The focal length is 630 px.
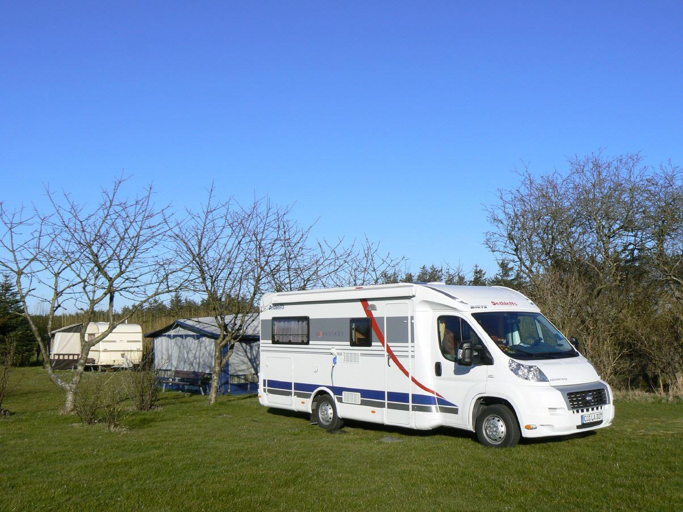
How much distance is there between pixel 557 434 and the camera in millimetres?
9508

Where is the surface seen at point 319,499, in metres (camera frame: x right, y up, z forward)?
(-0.24, -2.72, 7.05)

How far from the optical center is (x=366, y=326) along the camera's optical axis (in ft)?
40.6

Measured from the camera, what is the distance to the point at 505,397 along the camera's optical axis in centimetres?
988

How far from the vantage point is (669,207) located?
78.3 feet

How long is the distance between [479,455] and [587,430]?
1.97 meters

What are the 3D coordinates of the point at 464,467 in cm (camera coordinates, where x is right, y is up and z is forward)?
(164, -281, 838)

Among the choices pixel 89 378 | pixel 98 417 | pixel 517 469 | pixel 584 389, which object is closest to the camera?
pixel 517 469

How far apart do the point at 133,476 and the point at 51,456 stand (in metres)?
2.67

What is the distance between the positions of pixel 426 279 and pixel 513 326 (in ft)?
77.2

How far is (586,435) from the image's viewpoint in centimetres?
1084

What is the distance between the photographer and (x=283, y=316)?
14555 mm

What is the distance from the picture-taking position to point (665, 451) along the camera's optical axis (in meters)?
9.09

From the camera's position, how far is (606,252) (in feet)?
83.6

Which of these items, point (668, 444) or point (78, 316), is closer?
point (668, 444)

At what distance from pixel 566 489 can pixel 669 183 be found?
20298 millimetres

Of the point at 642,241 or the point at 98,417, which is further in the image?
the point at 642,241

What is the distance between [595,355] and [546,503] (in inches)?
520

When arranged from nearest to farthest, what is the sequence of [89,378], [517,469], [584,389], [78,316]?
[517,469]
[584,389]
[89,378]
[78,316]

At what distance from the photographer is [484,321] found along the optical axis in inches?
424

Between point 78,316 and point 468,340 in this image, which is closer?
point 468,340

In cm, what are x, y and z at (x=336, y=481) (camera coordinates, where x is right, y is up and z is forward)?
(-7, -280, 785)

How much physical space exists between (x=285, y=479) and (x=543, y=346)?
5114 millimetres
